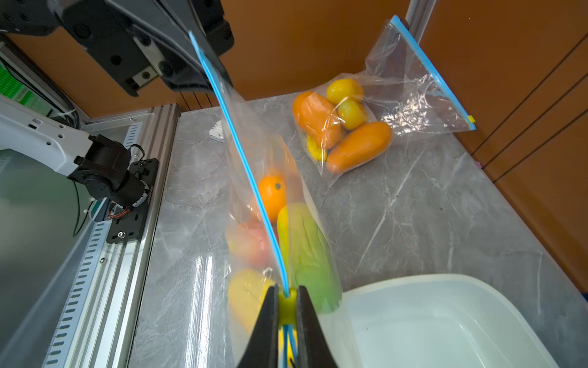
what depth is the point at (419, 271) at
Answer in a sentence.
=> The z-distance from the camera to the point at (419, 271) is 35.7cm.
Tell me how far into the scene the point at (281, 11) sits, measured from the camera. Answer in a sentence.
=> The z-distance from the camera to the point at (281, 11) is 51.3cm.
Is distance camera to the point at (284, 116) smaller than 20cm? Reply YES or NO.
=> NO
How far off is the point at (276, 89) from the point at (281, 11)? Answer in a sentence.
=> The point at (281, 11) and the point at (276, 89) sit about 19.5cm from each other.
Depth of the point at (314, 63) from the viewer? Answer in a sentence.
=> The point at (314, 63) has a depth from the camera of 62.7cm.
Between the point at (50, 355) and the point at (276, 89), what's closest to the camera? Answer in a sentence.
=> Of the point at (50, 355) and the point at (276, 89), the lower depth value goes to the point at (50, 355).
